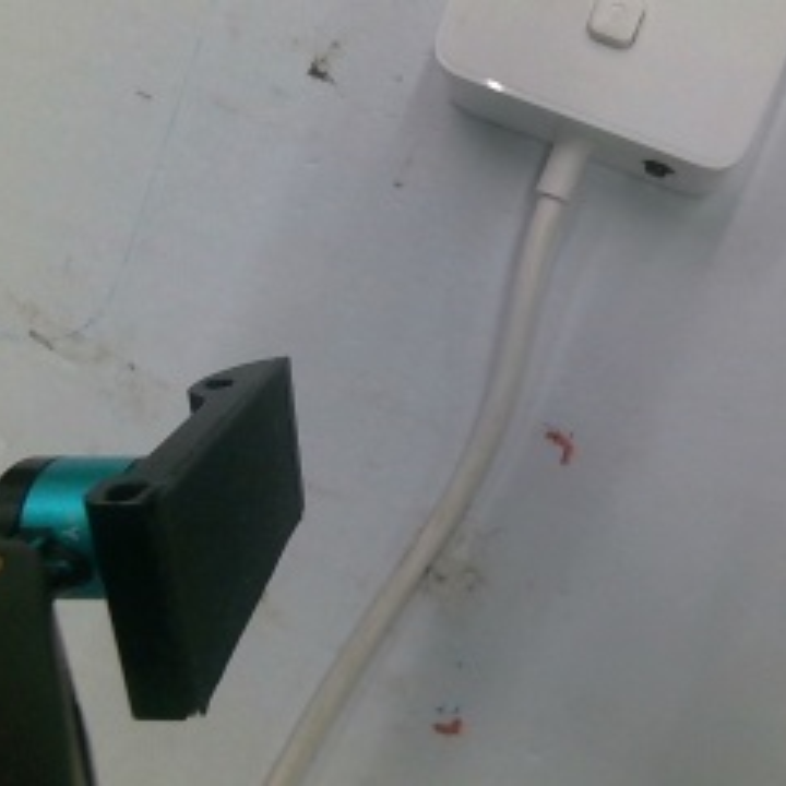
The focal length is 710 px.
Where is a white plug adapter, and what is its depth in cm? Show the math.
Pixel: (646, 76)
Edge pixels: (453, 96), (771, 96)
Size in pixels = 771 − 453 = 318 px
Physical size ≈ 8.4 cm
Depth = focal length × physical size / size in pixels = 710 × 8.4 / 318 = 18.8 cm
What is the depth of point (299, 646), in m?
0.229
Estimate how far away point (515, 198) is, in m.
0.212
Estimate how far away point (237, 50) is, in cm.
22.0
